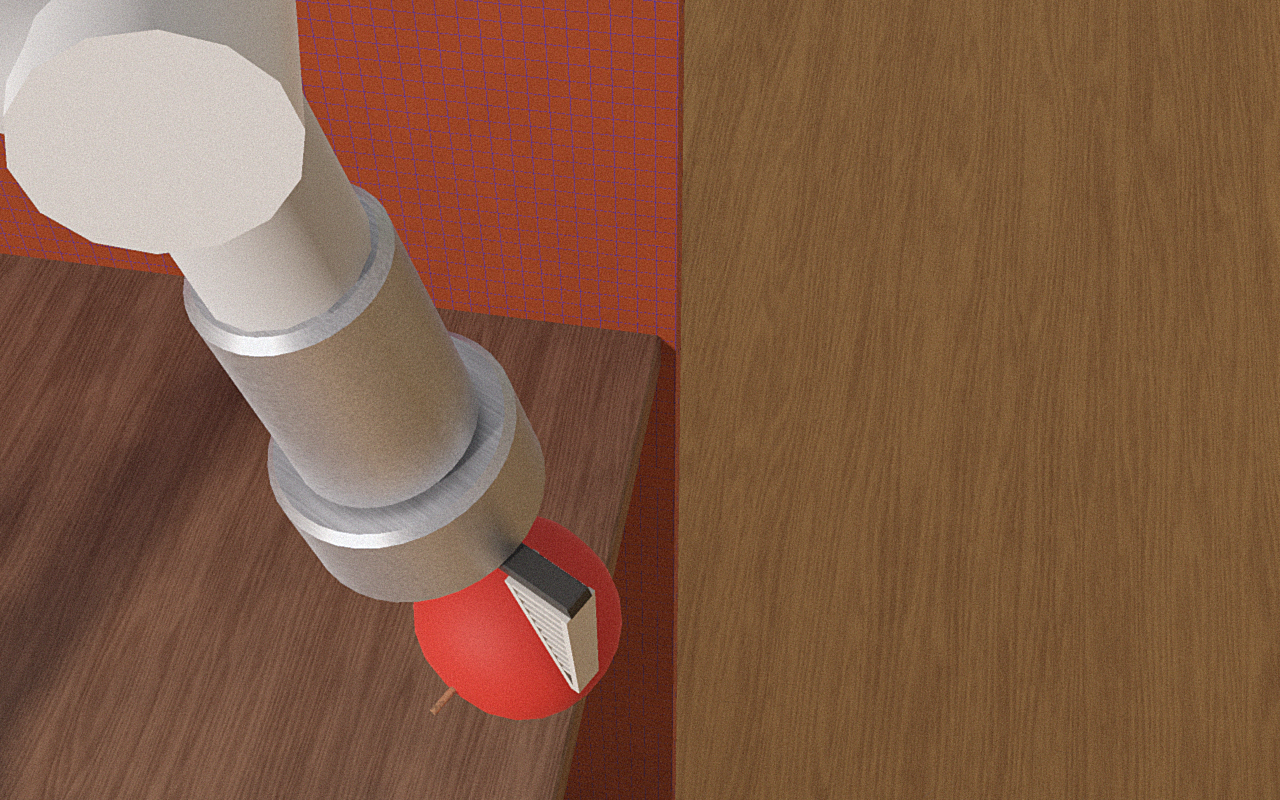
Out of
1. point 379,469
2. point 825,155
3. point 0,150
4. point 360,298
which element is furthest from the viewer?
point 825,155

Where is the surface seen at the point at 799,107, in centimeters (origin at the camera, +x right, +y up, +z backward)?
(20.8, 38.2, -232.9)

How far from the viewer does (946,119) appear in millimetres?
2311

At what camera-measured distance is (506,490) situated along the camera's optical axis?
18.87 inches

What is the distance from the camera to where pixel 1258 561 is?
186.2cm

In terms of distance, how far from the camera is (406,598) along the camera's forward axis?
1.614 ft

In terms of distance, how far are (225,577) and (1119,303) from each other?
1.353 m

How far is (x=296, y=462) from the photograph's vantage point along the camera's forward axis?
460 millimetres

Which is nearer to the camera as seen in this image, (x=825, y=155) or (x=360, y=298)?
(x=360, y=298)

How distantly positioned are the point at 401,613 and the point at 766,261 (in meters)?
1.205

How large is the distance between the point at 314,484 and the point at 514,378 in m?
0.662

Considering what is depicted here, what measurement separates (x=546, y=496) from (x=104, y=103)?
74.3 centimetres

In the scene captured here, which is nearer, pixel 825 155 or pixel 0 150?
pixel 0 150

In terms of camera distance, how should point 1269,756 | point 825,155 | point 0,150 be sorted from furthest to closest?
point 825,155 → point 1269,756 → point 0,150

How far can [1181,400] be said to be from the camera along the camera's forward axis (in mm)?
2004

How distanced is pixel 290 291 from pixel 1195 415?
173.5 cm

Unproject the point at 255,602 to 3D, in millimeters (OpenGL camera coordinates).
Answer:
(-220, -116, -1022)

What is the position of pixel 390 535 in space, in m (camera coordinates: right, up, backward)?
(-0.065, -0.035, -0.467)

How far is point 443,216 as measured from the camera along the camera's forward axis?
1.101 meters

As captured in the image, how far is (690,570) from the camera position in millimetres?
1862

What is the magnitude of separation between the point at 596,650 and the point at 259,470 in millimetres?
583

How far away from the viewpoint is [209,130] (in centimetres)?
34.5
